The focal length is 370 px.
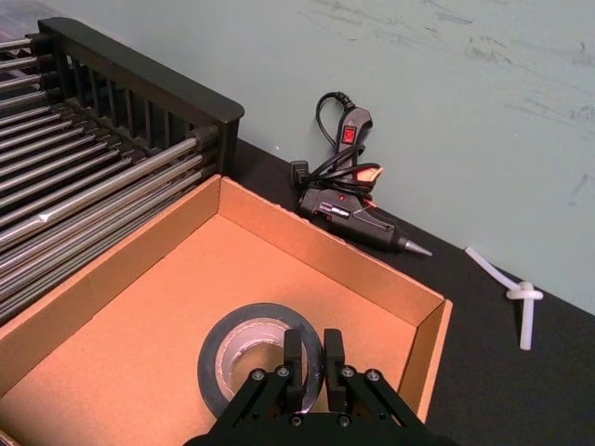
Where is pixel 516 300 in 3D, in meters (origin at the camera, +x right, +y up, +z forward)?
(0.191, -0.064, 0.320)

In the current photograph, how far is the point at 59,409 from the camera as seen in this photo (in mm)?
190

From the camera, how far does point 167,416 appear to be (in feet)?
0.650

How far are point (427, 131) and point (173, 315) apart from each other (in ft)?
0.805

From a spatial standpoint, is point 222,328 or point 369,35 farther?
point 369,35

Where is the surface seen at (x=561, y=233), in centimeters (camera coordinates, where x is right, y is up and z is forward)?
(21.6, -0.4, 30.0)

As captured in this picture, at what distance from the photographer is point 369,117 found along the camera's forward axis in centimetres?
31.3

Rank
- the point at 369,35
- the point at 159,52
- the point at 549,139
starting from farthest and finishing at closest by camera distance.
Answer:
1. the point at 159,52
2. the point at 369,35
3. the point at 549,139

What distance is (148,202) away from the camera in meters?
0.247

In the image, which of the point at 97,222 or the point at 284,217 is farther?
the point at 284,217

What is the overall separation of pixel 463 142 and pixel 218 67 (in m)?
0.252

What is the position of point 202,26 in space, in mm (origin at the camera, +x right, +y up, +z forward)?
(-97, 201, 361)

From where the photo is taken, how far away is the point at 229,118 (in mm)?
268

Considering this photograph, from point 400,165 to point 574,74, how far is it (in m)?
0.138

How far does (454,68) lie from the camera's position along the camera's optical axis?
27.2 cm

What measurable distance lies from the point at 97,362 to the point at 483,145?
1.025ft

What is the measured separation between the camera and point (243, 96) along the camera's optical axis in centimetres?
38.2

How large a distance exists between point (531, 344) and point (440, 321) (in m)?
0.113

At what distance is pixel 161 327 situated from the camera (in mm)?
234

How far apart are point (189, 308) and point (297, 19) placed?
25.3cm

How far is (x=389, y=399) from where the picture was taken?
0.144 meters

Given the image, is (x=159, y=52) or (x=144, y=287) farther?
(x=159, y=52)

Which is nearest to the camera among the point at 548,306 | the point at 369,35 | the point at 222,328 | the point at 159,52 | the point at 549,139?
the point at 222,328
